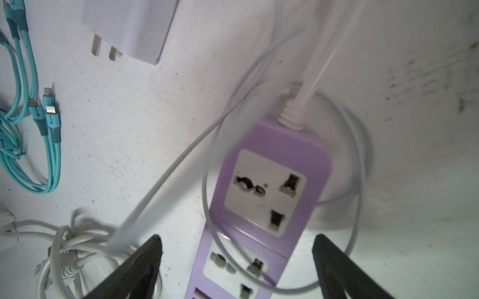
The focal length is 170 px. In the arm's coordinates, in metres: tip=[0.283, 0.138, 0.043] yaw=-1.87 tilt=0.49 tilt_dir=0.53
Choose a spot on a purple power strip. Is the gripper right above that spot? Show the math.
Purple power strip: at (295, 148)
Spot straight below the gripper: (237, 241)
Gap right in the image ≈ 0.029 m
Gap up in the image ≈ 0.052 m
Image right, in the arm's axes = (cos(yaw), sin(yaw)) = (cos(-1.87), sin(-1.87)) = (-0.295, -0.956)
Image up, in the arm's axes = (-sin(yaw), cos(yaw)) = (0.956, -0.295)
Move = gap right · image right + gap up · image up = 0.029 · (-0.295, -0.956) + 0.052 · (0.956, -0.295) = (0.041, -0.043) m
Goal = tip + move = (0.283, 0.138) + (0.041, -0.043) = (0.324, 0.095) m
Distance to move = √(0.041² + (-0.043)²) = 0.059 m
Lined up (within 0.02 m)? 0.059 ≥ 0.02, so no
